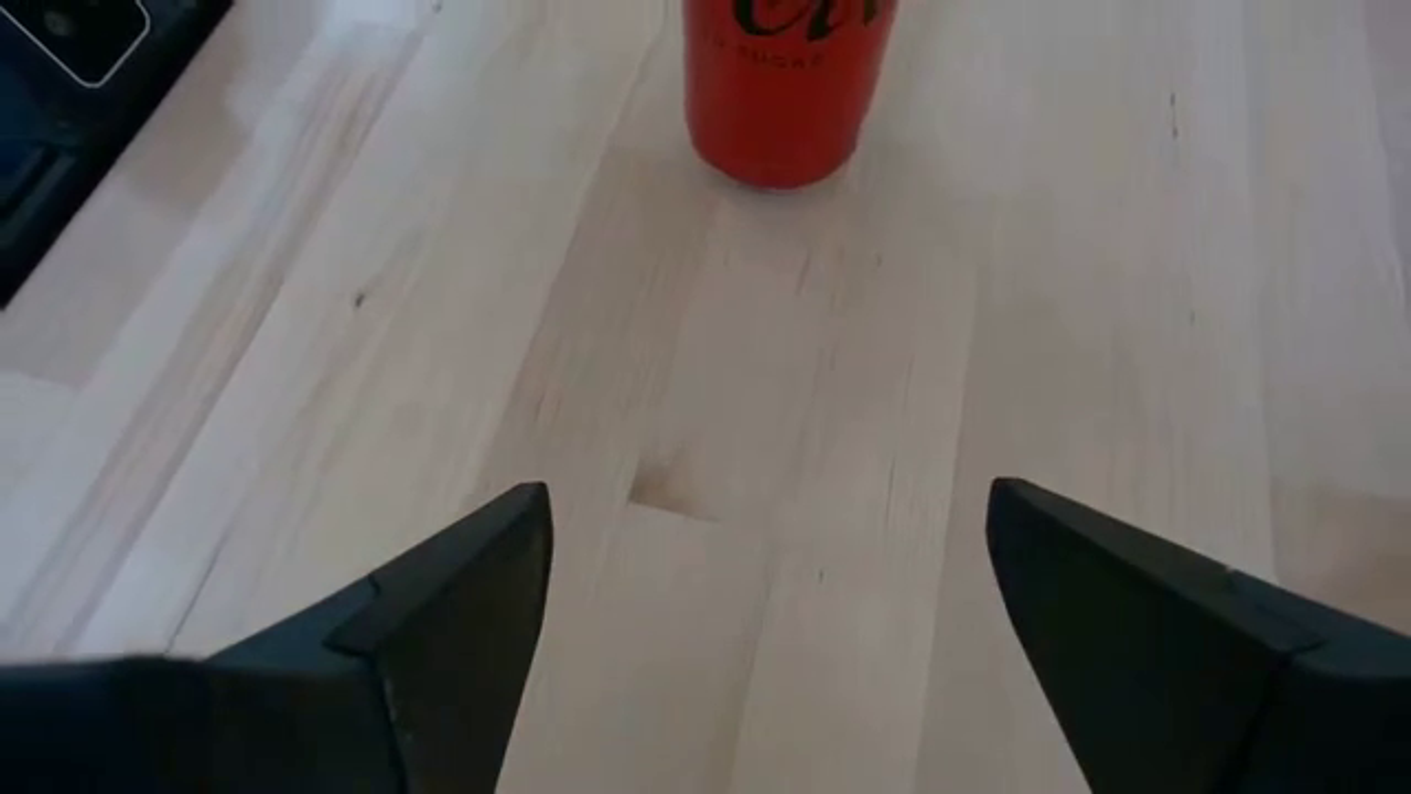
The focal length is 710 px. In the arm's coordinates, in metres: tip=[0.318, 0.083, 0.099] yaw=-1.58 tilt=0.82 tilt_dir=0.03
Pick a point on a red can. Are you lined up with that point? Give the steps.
Red can: at (781, 54)
Going straight down, the gripper lands at: (755, 618)
Gap right in the picture ≈ 0.010 m
Gap up in the picture ≈ 0.143 m
Picture right, in the arm's axes = (cos(yaw), sin(yaw)) = (cos(-1.58), sin(-1.58)) = (-0.009, -1.000)
Picture up, in the arm's axes = (-sin(yaw), cos(yaw)) = (1.000, -0.009)
Move = gap right × picture right + gap up × picture up = 0.010 × (-0.009, -1.000) + 0.143 × (1.000, -0.009) = (0.143, -0.011) m
Target = tip + move = (0.318, 0.083) + (0.143, -0.011) = (0.461, 0.072) m
Distance to move = √(0.143² + (-0.011)²) = 0.143 m
Lined up (within 0.02 m)? 0.143 ≥ 0.02, so no
